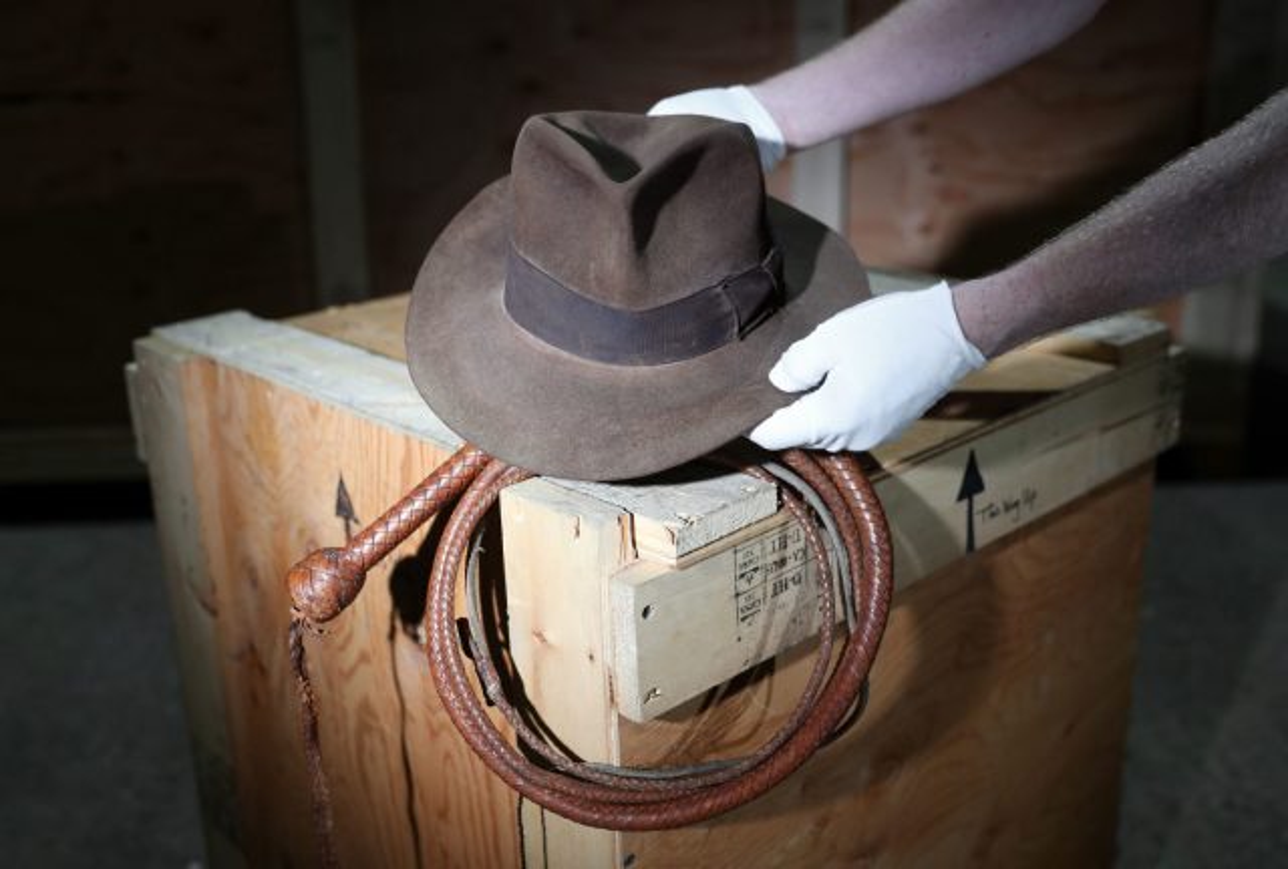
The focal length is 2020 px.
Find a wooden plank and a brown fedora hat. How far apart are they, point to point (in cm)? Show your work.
Wooden plank: at (924, 534), depth: about 147.1 cm
Brown fedora hat: at (620, 298), depth: about 131.2 cm
Offset across the image: about 27.2 cm
Depth offset = 147.1 - 131.2 = 15.9 cm
Straight-line distance = sqrt(offset across the image^2 + depth offset^2) = sqrt(27.2^2 + 15.9^2) = 31.5 cm
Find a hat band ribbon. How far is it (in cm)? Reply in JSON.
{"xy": [647, 324], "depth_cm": 131.9}
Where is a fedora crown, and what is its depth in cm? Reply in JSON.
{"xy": [636, 204], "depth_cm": 128.8}
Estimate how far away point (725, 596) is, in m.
1.309
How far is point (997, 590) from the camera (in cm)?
161.1
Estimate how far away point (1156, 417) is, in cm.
167.7
